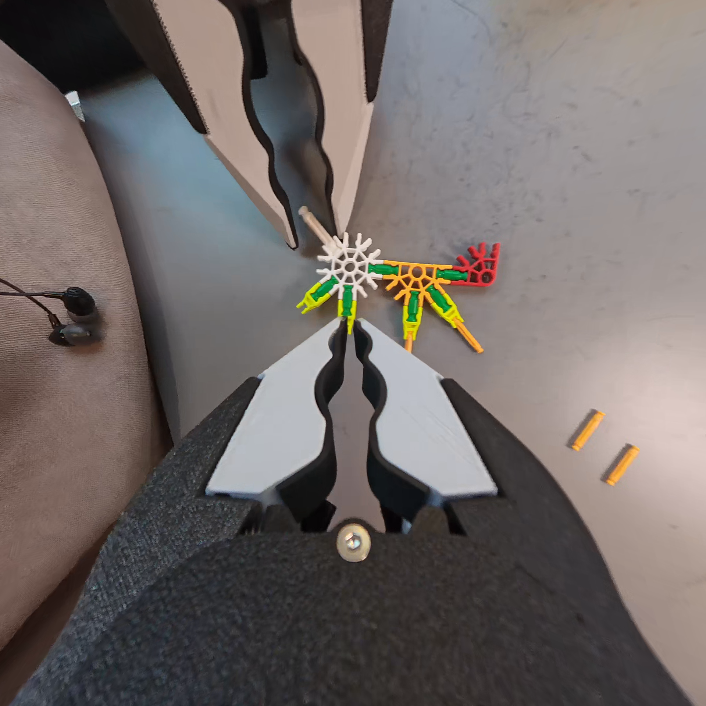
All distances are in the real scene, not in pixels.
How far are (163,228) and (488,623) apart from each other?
0.768 feet

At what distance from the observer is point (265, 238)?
0.598ft

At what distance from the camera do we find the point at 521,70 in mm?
162

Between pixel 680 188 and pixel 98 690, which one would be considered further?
pixel 680 188

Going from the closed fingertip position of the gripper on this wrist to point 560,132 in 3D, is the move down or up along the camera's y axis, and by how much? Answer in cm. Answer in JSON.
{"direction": "up", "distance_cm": 10.6}

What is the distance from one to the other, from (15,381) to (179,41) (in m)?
0.16

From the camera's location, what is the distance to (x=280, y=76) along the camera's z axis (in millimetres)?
176

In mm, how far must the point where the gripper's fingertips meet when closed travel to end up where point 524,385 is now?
106

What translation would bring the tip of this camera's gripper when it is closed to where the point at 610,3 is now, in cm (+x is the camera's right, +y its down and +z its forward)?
(13.5, -16.9, 0.3)

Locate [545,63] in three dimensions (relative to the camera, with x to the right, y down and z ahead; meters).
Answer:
(0.104, -0.157, 0.161)

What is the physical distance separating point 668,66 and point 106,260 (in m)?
0.32

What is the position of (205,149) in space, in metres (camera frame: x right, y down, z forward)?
(-0.091, -0.125, 0.183)

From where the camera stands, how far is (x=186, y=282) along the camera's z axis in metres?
0.19

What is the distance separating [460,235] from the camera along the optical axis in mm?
170

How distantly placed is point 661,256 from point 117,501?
321mm

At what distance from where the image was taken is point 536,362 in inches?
6.68

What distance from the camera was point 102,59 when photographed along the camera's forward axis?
0.18 meters

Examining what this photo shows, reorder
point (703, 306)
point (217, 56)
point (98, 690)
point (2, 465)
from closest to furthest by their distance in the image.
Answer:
point (98, 690) → point (217, 56) → point (2, 465) → point (703, 306)

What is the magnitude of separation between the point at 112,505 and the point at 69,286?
120mm

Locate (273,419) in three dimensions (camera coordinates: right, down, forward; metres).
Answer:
(-0.022, 0.018, 0.082)

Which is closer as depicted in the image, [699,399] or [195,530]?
[195,530]

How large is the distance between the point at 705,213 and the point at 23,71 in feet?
1.21

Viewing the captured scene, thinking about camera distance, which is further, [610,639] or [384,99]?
[384,99]

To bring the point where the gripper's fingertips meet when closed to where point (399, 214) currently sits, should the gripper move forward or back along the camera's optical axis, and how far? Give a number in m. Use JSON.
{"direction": "forward", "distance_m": 0.021}

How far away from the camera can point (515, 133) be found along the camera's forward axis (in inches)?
6.47

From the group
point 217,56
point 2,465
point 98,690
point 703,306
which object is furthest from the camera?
point 703,306

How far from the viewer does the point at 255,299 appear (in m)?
0.18
